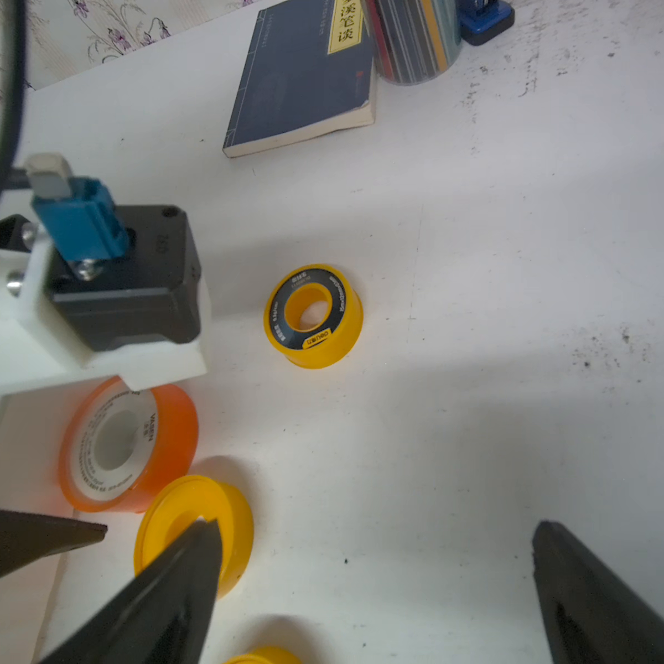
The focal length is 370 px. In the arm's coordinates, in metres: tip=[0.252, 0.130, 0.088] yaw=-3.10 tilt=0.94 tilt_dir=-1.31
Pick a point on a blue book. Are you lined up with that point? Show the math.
Blue book: pixel (301, 81)
Going straight down, the gripper lands at: (421, 532)
Error right in the image ≈ -0.082 m
Error up in the image ≈ 0.315 m
Image right, in the arm's axes = (cos(yaw), sin(yaw)) = (cos(-3.10), sin(-3.10)) = (-0.999, -0.042)
Image up, in the arm's axes = (-sin(yaw), cos(yaw)) = (0.042, -0.999)
Move = error right × image right + error up × image up = -0.082 × (-0.999, -0.042) + 0.315 × (0.042, -0.999) = (0.095, -0.311) m
Target = tip + move = (0.252, 0.130) + (0.095, -0.311) = (0.347, -0.181) m
Distance to move = √(0.095² + (-0.311)²) = 0.325 m
Lined up (within 0.02 m)? 0.325 ≥ 0.02, so no
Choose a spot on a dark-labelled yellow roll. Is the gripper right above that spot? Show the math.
Dark-labelled yellow roll: pixel (314, 315)
Going straight down, the gripper lands at: (421, 532)
Error right in the image ≈ -0.059 m
Error up in the image ≈ 0.109 m
Image right, in the arm's axes = (cos(yaw), sin(yaw)) = (cos(-3.10), sin(-3.10)) = (-0.999, -0.042)
Image up, in the arm's axes = (-sin(yaw), cos(yaw)) = (0.042, -0.999)
Move = error right × image right + error up × image up = -0.059 × (-0.999, -0.042) + 0.109 × (0.042, -0.999) = (0.064, -0.106) m
Target = tip + move = (0.252, 0.130) + (0.064, -0.106) = (0.316, 0.024) m
Distance to move = √(0.064² + (-0.106)²) = 0.124 m
Lined up (within 0.02 m)? 0.124 ≥ 0.02, so no
